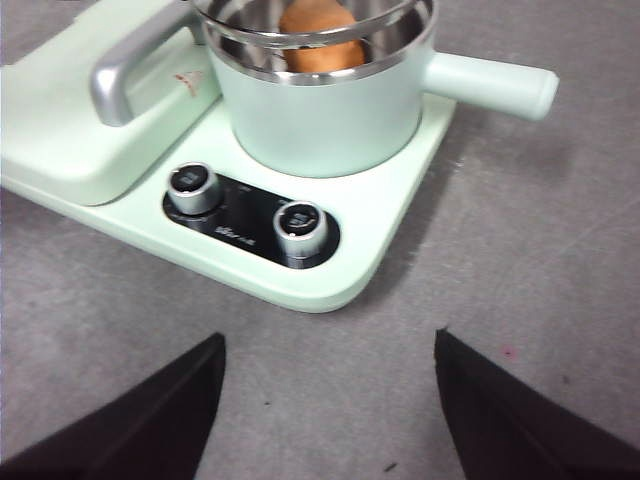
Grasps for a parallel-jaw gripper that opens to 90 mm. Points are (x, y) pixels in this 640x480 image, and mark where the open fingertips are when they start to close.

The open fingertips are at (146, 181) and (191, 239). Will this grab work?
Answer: No

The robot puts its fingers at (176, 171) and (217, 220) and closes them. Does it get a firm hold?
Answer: Yes

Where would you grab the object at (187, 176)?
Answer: [[166, 167], [228, 225]]

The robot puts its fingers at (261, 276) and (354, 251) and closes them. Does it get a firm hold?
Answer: No

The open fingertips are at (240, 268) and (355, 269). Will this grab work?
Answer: No

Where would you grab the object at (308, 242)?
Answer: [[260, 240], [342, 228]]

